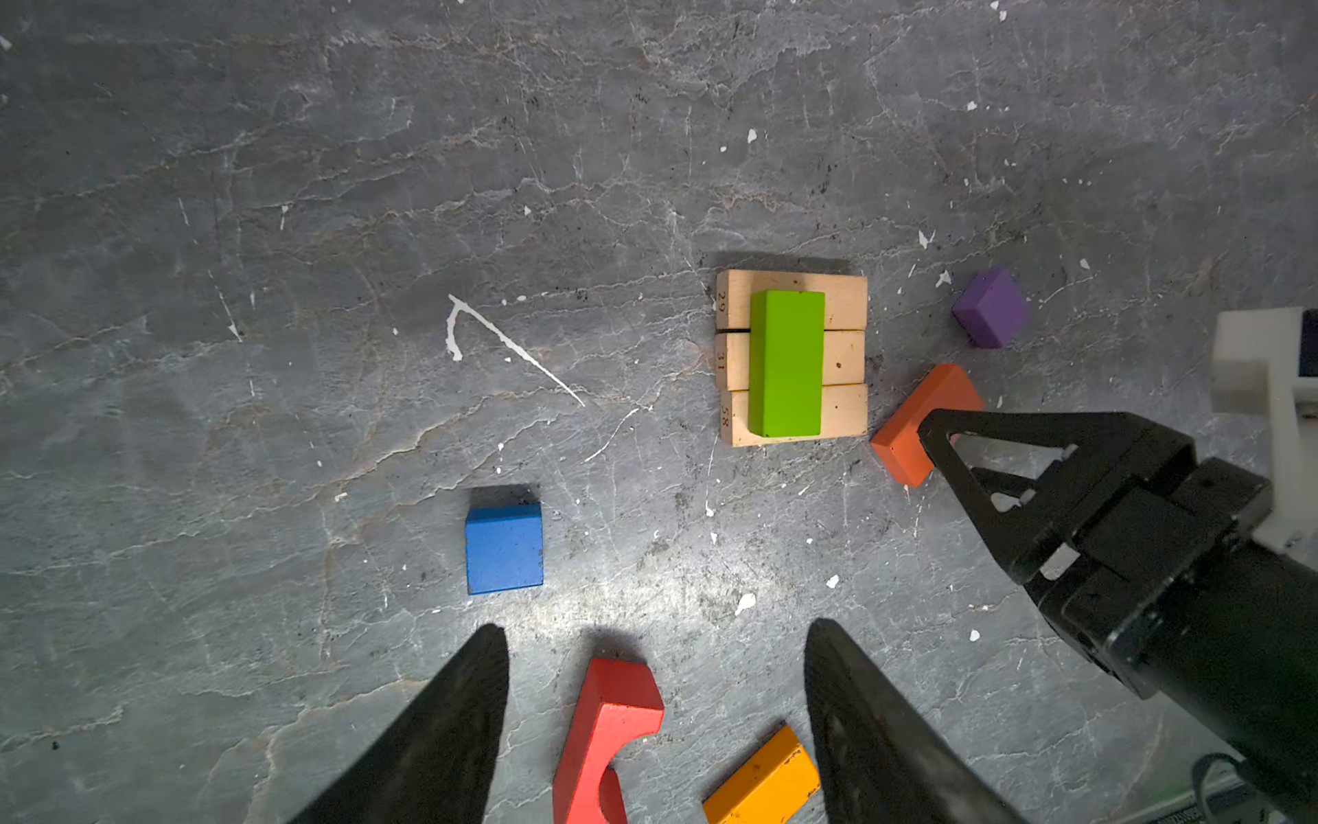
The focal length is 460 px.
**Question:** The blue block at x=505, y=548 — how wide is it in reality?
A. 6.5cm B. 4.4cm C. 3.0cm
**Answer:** C. 3.0cm

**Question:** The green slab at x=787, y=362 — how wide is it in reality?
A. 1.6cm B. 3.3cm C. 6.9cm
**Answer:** B. 3.3cm

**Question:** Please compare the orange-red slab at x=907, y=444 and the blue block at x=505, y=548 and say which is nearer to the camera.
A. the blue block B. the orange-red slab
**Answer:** A. the blue block

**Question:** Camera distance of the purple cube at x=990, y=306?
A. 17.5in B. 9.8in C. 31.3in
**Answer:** B. 9.8in

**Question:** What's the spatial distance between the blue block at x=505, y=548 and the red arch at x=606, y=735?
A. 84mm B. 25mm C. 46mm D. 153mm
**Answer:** A. 84mm

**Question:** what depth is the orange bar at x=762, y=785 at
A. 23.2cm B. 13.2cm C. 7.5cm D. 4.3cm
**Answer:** A. 23.2cm

